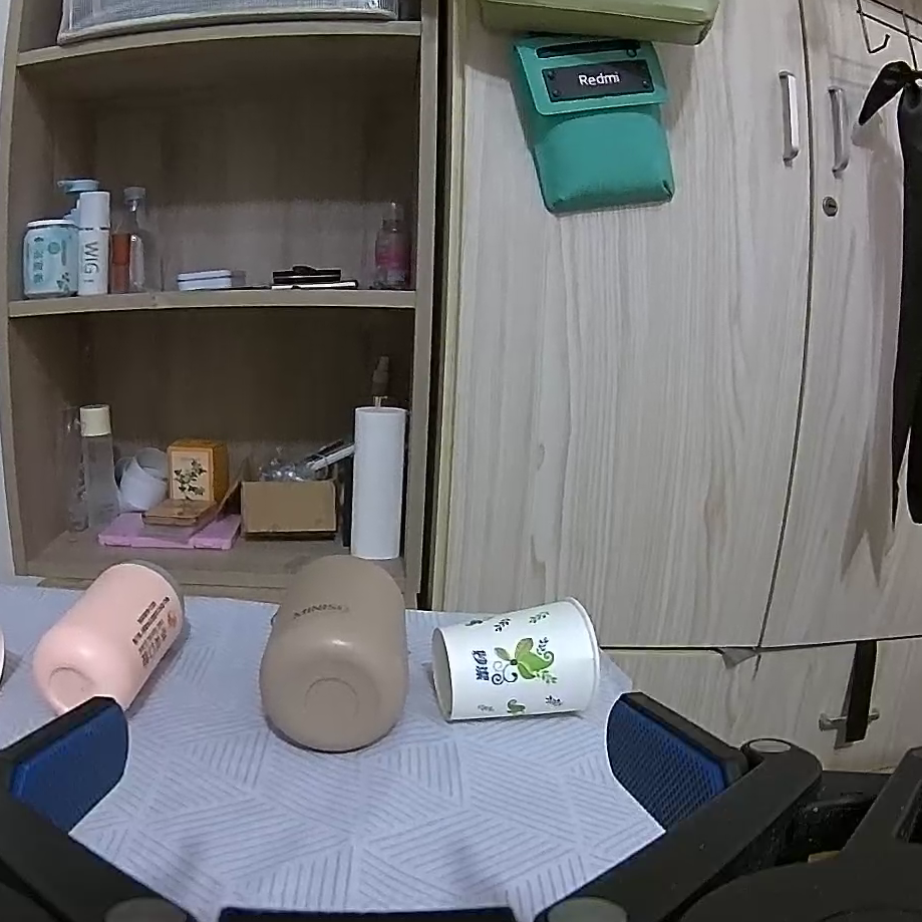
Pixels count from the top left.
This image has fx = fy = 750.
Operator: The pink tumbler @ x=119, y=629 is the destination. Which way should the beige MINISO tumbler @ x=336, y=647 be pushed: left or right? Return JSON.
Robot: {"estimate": "left"}
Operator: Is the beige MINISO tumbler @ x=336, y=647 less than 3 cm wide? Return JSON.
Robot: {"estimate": false}
